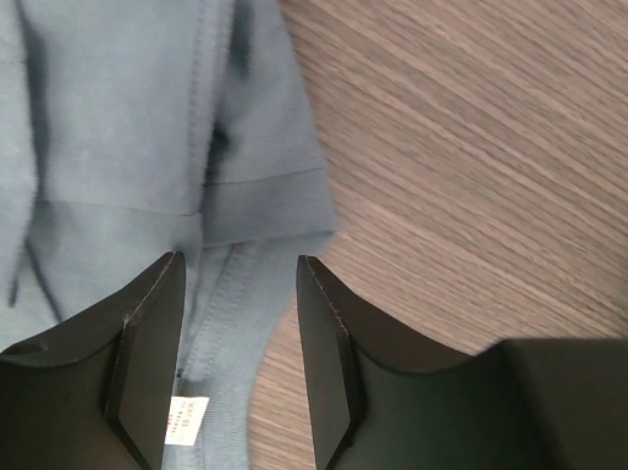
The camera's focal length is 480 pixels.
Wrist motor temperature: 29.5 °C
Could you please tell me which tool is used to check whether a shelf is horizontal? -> A spirit level.
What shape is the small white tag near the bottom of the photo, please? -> Roughly rectangular.
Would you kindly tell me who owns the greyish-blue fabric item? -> Sorry, the photo can't show that.
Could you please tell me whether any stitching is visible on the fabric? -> Yes, there is.
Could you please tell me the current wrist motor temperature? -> It is 29.5 °C.
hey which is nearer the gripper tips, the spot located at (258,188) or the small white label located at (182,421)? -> The spot located at (258,188)
